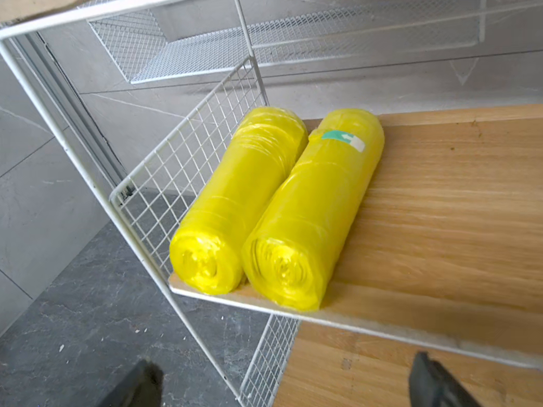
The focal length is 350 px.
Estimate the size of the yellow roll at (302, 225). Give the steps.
True size ≈ 13.0 cm
Endpoints: (272, 300), (349, 109)
Size in pixels = √((349 - 272)² + (300 - 109)²) = 206 px
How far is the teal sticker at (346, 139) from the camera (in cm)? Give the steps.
True size ≈ 2.6 cm
Endpoints: (326, 132), (364, 146)
Size in pixels = √((364 - 326)² + (146 - 132)²) = 40 px
Depth = focal length × true size / size in pixels = 350 × 2.6 / 40 = 22.8 cm
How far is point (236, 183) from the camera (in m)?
0.218
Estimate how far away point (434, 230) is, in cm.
20.5
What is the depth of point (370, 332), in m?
0.178
